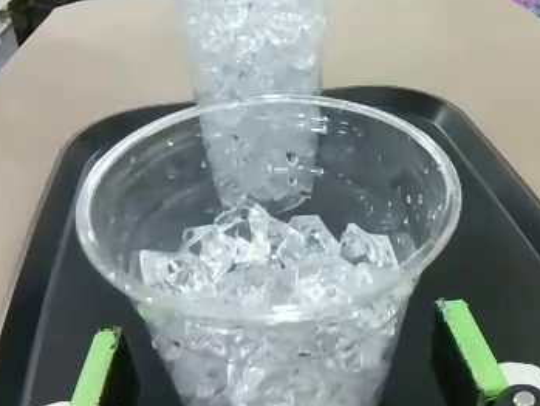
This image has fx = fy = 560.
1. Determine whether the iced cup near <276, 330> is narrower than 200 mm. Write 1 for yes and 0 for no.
1
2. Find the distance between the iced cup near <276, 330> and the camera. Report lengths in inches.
4.1 in
